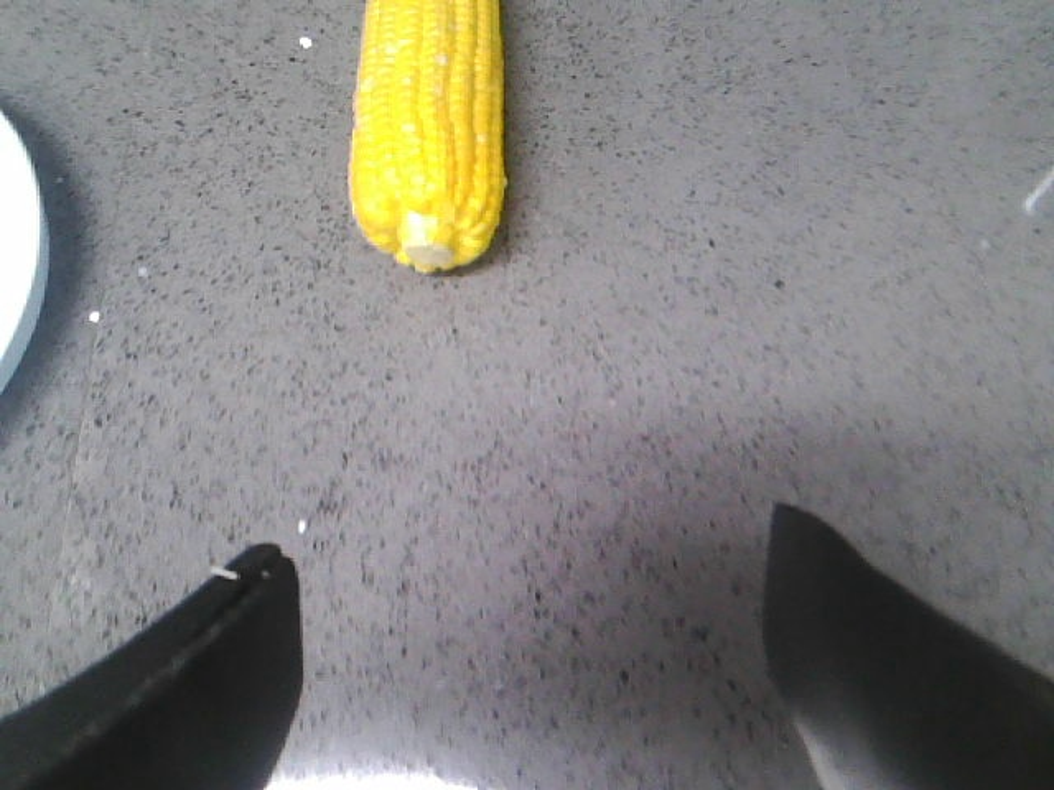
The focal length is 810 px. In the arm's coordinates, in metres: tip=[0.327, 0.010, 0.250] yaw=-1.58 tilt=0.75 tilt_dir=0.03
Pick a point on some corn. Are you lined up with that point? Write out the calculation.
Corn: pixel (425, 180)
Going straight down, the gripper lands at: (562, 657)
Error right in the picture ~ -0.035 m
Error up in the picture ~ 0.137 m
Picture right, in the arm's axes = (cos(yaw), sin(yaw)) = (cos(-1.58), sin(-1.58)) = (-0.009, -1.000)
Picture up, in the arm's axes = (-sin(yaw), cos(yaw)) = (1.000, -0.009)
Move = error right * picture right + error up * picture up = -0.035 * (-0.009, -1.000) + 0.137 * (1.000, -0.009) = (0.137, 0.034) m
Goal = tip + move = (0.327, 0.010) + (0.137, 0.034) = (0.464, 0.044) m
Length of the move = sqrt(0.137**2 + 0.034**2) = 0.141 m
Lined up (within 0.02 m)? 0.141 >= 0.02, so no
